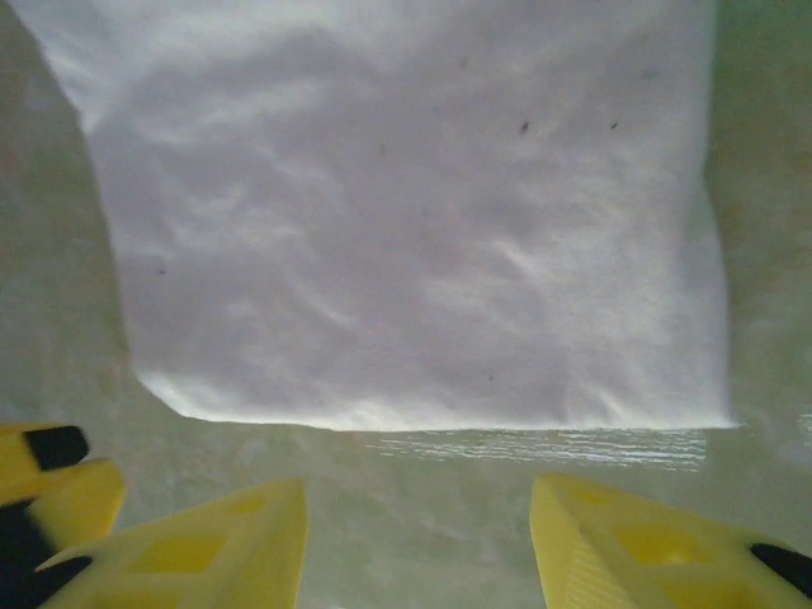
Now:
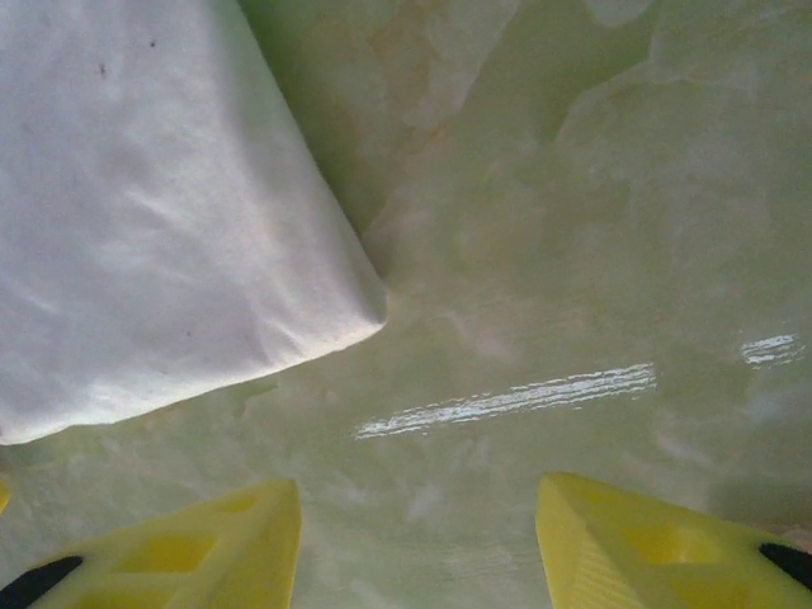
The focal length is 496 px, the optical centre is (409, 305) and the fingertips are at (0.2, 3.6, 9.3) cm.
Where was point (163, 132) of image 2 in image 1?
[571, 200]
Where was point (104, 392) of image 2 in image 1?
[369, 409]
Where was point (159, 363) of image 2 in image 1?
[449, 398]
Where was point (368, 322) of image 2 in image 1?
[724, 420]
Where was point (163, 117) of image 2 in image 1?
[580, 188]
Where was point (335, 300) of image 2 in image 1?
[702, 395]
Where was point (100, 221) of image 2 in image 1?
[445, 257]
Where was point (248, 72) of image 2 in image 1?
[700, 172]
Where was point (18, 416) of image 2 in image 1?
[246, 405]
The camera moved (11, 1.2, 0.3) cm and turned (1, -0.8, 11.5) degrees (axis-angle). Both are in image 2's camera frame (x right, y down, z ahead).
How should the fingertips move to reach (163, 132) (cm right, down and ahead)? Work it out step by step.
Same point in image 1: (571, 200)
Lens distortion: small
With the camera's turn undone = (571, 200) rotated by (-1, 0.8, -11.5) degrees = (555, 178)
Parallax in x = 555 - 163 = 392 px
Pixels from centre = 555 - 409 = 146 px
Depth = (focal length × move right - pixels from centre × move ahead) / parallax = (496 × 11 - 146 × 0.3) / 392 = (5456 - 43.8) / 392 = 5412.2 / 392 = 13.8 cm
Right of the camera = (x - centre x) × depth / focal length = (163 - 409) × 13.8 / 496 = -6.8 cm
Down from the camera = (y - centre y) × depth / focal length = (132 - 305) × 13.8 / 496 = -4.8 cm
Offset = (right, down, depth) - fingertips = (-6.8, -4.8, 13.8) - (0.2, 3.6, 9.3) = (-7.0, -8.4, 4.5) cm
Between the fingers? no
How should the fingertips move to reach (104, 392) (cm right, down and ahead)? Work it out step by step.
Same point in image 1: (369, 409)
Lens distortion: small
With the camera's turn undone = (369, 409) rotated by (-1, 0.8, -11.5) degrees = (398, 423)
Parallax in x = 398 - 104 = 294 px
Pixels from centre = 398 - 409 = -11 px
Depth = (focal length × move right - pixels from centre × move ahead) / parallax = (496 × 11 - (-11) × 0.3) / 294 = (5456 - (-3.3)) / 294 = 5459.3 / 294 = 18.6 cm
Right of the camera ≈ -11.6 cm
Down from the camera ≈ 3.3 cm
Offset = (right, down, depth) - fingertips = (-11.6, 3.3, 18.6) - (0.2, 3.6, 9.3) = (-11.8, -0.3, 9.3) cm
Between the fingers? no
